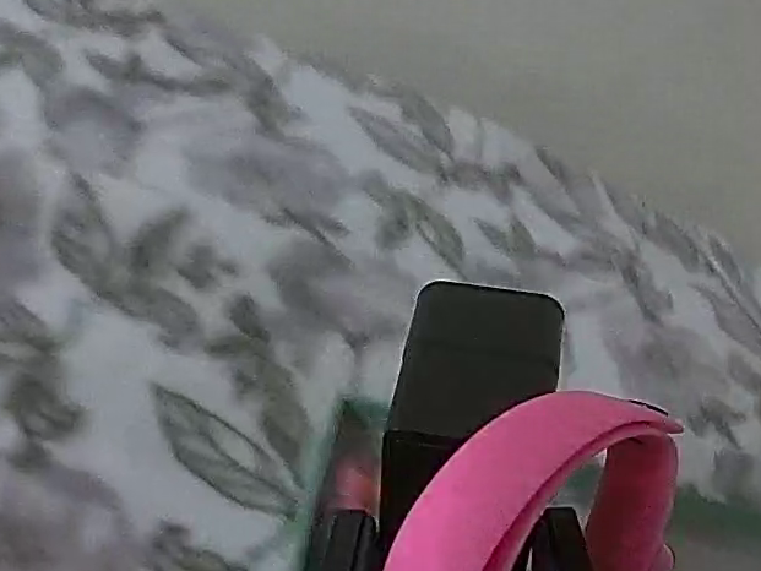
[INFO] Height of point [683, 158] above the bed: 3 centimetres.
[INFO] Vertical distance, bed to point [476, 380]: 13 centimetres.
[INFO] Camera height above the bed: 23 centimetres.
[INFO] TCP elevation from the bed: 11 centimetres.
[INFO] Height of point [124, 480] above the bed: 0 centimetres.
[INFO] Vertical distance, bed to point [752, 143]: 6 centimetres.
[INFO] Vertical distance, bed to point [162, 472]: 0 centimetres.
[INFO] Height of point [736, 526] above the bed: 2 centimetres.
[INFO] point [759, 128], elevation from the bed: 7 centimetres.
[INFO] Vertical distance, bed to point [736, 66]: 9 centimetres.
